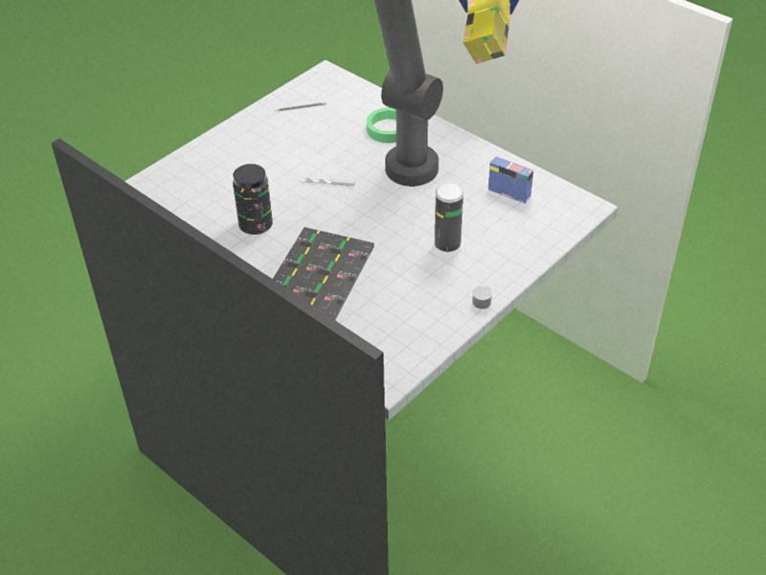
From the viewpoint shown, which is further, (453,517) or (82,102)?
(82,102)

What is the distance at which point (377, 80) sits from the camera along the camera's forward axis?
394.1cm

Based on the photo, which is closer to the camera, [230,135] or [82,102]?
[230,135]

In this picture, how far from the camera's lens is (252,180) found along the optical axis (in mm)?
2047

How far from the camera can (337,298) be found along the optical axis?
78.43 inches

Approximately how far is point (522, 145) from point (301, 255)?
34.42 inches

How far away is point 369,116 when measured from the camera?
237.3cm

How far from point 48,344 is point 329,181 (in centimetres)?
121.2

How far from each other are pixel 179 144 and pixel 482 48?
5.537ft

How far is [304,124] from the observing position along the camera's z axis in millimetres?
2397

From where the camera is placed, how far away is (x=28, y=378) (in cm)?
294.9

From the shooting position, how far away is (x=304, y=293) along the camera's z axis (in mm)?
2002

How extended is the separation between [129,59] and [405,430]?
6.667ft

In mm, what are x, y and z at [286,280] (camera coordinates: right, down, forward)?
(-181, -13, 2028)

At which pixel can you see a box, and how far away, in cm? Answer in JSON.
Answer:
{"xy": [510, 179], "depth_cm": 217.1}

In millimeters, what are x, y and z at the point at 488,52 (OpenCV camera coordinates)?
(222, -494, 2268)

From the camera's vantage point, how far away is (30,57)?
4.090 meters

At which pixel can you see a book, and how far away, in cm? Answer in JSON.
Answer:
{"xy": [324, 268], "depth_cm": 204.9}

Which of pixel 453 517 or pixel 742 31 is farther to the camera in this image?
pixel 742 31
